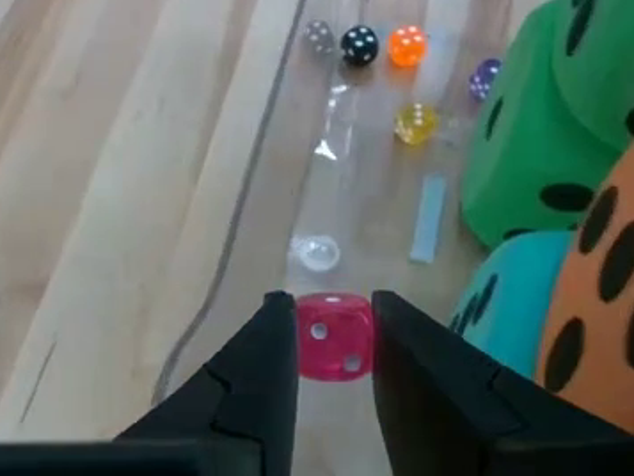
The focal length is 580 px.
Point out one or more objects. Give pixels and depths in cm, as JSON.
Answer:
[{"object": "small pink die", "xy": [334, 338], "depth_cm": 10.6}]

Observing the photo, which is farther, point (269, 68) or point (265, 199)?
point (269, 68)

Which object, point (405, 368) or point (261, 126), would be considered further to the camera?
point (261, 126)

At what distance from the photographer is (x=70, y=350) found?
21.9cm

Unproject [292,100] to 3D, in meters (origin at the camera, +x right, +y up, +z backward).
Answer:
(-0.012, 0.065, -0.274)

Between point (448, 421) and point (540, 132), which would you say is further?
point (540, 132)

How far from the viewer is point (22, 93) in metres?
0.267

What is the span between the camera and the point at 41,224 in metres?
0.240

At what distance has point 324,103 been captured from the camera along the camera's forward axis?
0.274 m

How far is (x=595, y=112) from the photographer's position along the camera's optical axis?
0.501 feet

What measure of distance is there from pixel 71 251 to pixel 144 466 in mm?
220

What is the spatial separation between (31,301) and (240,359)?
181mm

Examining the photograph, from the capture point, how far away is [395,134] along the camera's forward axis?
0.883ft

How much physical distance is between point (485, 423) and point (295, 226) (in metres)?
0.187

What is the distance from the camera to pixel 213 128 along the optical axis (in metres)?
0.264

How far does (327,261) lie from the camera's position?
24.0 centimetres

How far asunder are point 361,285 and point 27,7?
22.4 cm

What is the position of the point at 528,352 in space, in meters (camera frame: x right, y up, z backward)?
(0.050, -0.027, -0.141)
